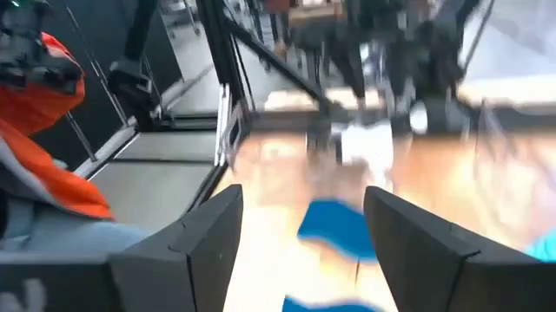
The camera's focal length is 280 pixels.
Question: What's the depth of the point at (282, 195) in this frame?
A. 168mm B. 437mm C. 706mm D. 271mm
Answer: B

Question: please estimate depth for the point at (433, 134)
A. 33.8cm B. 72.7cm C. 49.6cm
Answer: C

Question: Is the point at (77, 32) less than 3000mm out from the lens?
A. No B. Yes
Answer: B

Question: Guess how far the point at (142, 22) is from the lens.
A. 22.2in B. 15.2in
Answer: A

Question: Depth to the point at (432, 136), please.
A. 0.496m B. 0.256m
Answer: A

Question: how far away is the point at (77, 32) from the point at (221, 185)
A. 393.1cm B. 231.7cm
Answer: B

